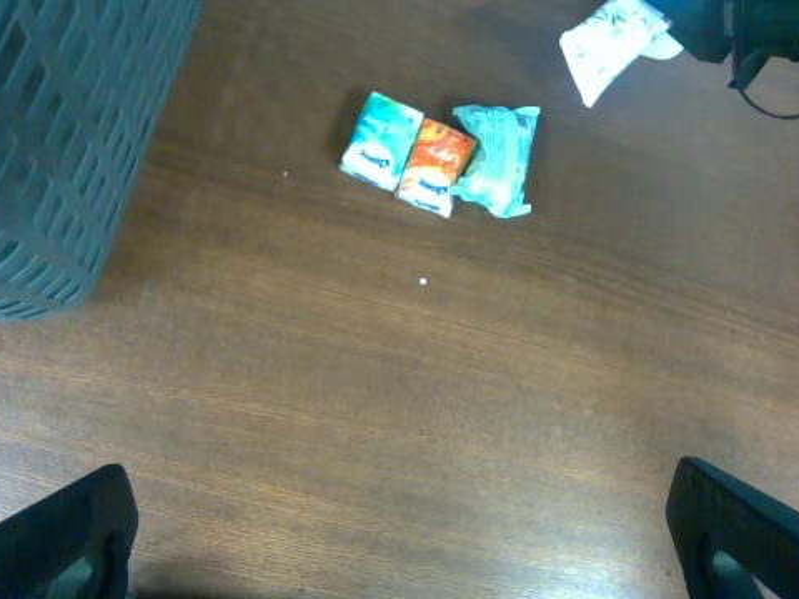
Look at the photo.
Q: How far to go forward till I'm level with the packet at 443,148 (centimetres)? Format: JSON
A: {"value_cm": 40.8}
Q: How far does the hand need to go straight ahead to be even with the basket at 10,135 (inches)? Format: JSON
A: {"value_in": 7.1}
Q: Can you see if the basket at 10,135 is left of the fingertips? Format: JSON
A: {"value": true}
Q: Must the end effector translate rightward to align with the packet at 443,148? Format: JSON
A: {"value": true}
